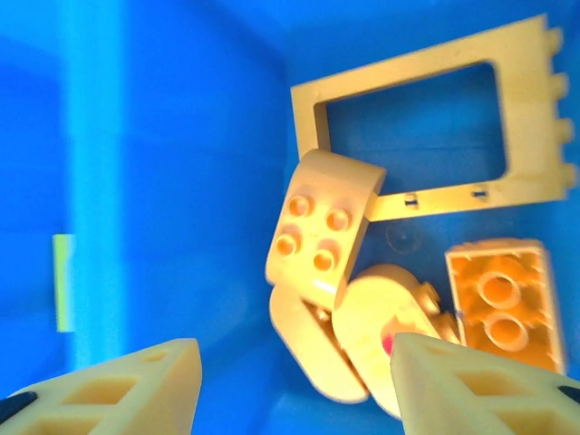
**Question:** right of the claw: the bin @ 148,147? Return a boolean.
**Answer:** False

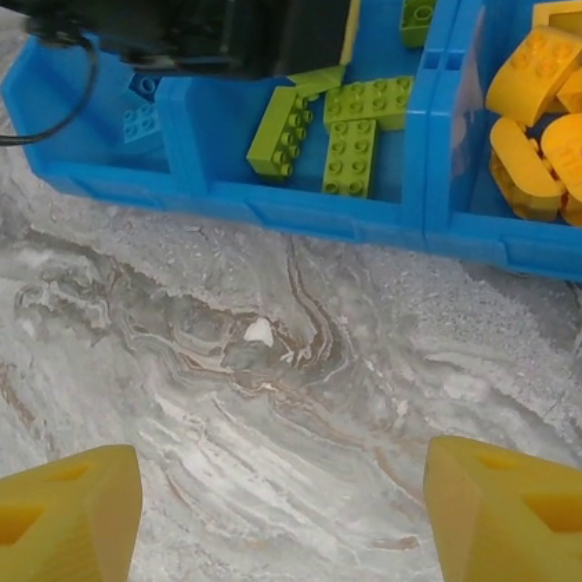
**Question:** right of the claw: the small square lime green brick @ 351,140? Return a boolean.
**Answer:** True

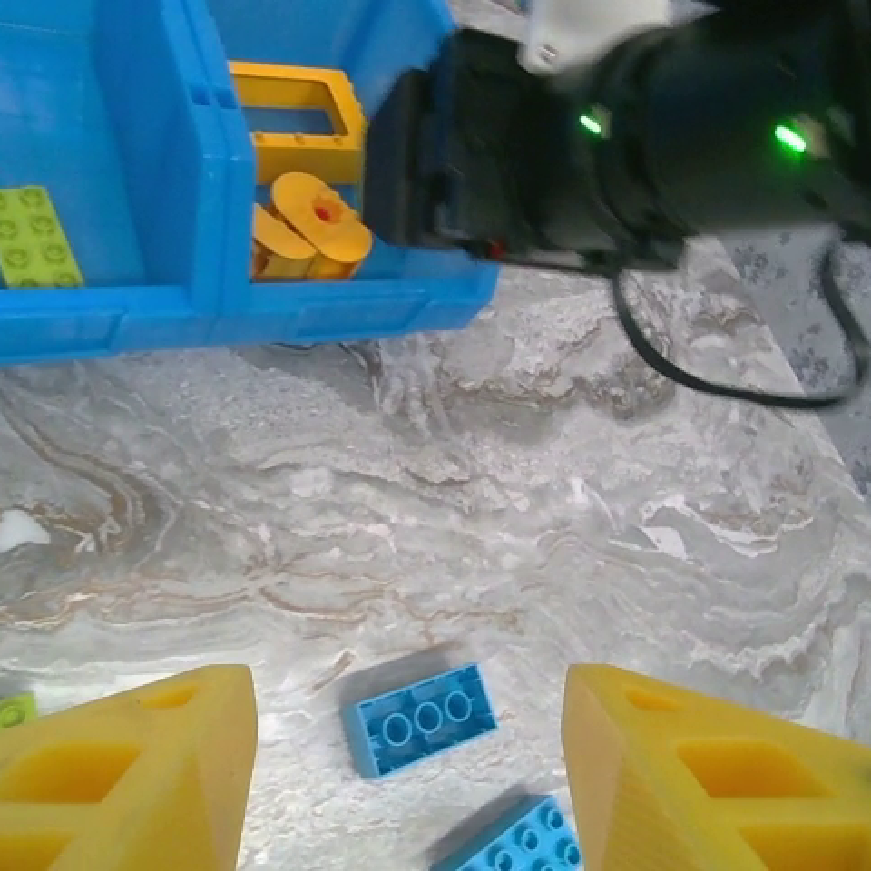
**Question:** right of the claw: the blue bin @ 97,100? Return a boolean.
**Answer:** False

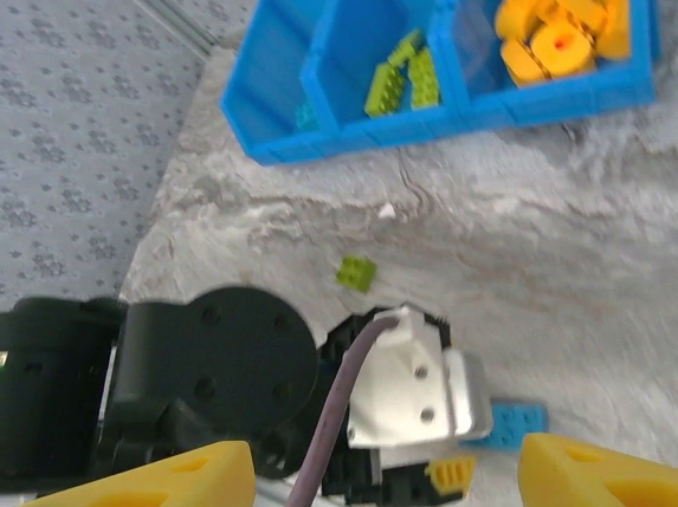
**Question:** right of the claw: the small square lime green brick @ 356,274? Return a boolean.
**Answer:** False

